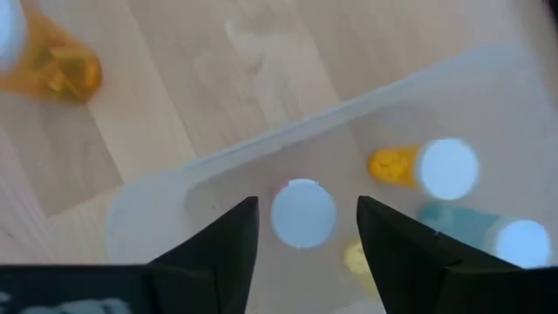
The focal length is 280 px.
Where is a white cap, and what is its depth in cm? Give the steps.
Location: (302, 208)
Endpoints: (303, 179), (303, 248)
Size in pixels = 248 − 179 = 69 px
Actual size ≈ 2.7 cm
Depth = focal length × actual size / size in pixels = 280 × 2.7 / 69 = 11.0 cm
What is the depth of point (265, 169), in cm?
17.3
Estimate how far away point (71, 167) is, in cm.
16.4
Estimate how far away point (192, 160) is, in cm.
17.0
